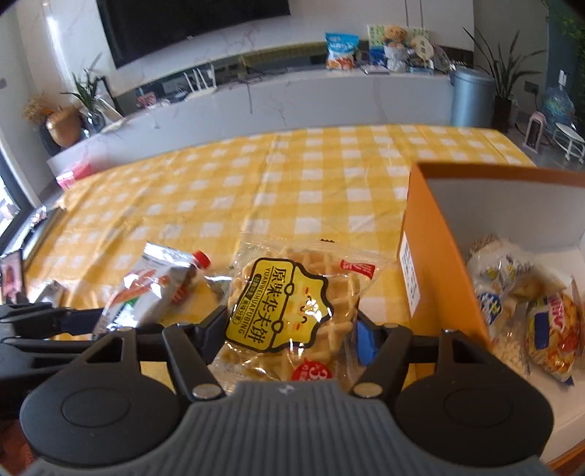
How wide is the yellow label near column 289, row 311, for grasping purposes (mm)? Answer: Close to 41 millimeters.
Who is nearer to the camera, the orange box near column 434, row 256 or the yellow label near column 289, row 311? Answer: The yellow label, I think.
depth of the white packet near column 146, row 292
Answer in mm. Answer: I'd estimate 162 millimeters.
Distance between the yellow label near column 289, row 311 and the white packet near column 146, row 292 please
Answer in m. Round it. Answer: They're about 0.10 meters apart.
